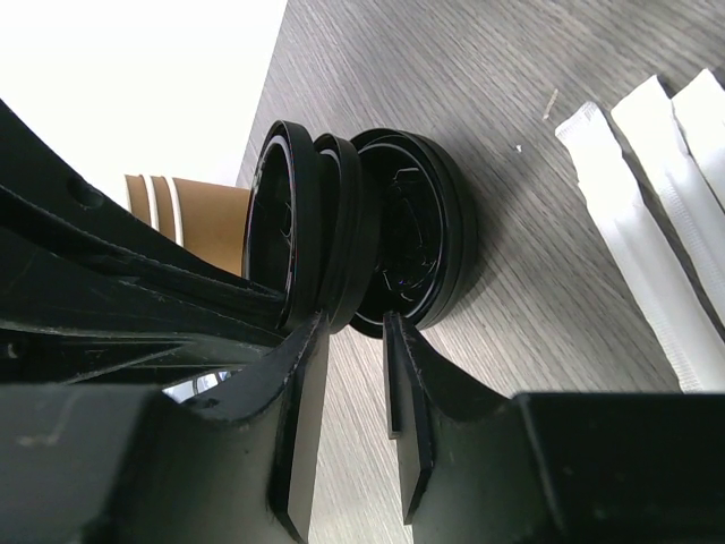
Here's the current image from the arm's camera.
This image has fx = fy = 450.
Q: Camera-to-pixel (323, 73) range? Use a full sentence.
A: Along the camera's viewing axis, pixel (323, 73) is 28.5 centimetres out.
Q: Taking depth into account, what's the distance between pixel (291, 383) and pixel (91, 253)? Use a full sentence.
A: The straight-line distance between pixel (291, 383) and pixel (91, 253) is 6.6 centimetres.
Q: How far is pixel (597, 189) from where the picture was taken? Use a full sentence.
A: Along the camera's viewing axis, pixel (597, 189) is 13.3 centimetres out.
